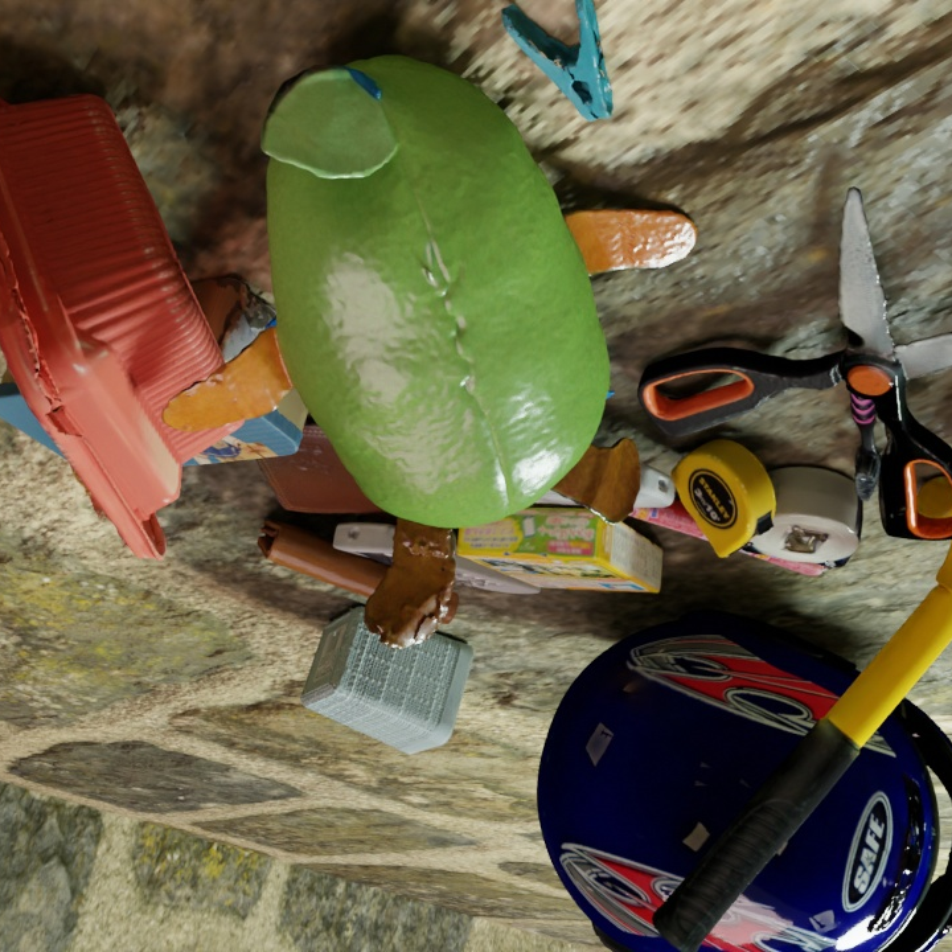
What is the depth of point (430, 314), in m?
0.441
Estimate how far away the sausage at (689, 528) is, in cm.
72.8
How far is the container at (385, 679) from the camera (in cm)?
102.5
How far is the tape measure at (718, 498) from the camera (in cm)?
65.1
